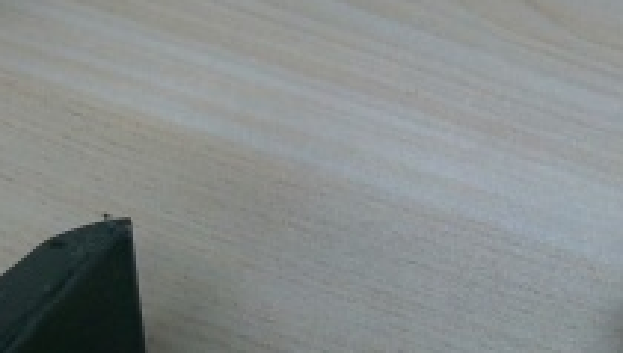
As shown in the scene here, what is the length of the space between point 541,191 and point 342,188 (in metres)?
0.035

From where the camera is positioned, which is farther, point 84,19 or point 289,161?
point 84,19

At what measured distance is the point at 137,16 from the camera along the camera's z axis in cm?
13.9

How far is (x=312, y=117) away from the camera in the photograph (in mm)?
122

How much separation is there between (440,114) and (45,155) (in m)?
0.073

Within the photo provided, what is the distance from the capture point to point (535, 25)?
5.19 inches

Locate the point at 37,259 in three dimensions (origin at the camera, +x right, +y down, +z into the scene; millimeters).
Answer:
(-31, 10, 75)

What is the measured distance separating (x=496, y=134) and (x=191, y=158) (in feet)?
0.185

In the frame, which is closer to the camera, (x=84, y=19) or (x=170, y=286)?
(x=170, y=286)

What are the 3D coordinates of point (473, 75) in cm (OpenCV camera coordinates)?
(3.2, -2.0, 12.6)

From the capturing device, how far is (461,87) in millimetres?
124

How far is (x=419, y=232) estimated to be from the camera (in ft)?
0.356

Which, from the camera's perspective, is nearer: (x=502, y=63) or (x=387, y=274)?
(x=387, y=274)

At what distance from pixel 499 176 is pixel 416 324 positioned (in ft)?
0.105

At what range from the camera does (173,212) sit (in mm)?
114

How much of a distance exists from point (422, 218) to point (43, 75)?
0.080 metres

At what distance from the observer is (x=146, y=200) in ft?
0.380

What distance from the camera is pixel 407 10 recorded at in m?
0.136

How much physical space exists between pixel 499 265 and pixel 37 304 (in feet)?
0.231

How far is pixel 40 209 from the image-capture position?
0.381 feet

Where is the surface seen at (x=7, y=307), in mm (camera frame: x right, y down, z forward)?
(-30, 13, 65)
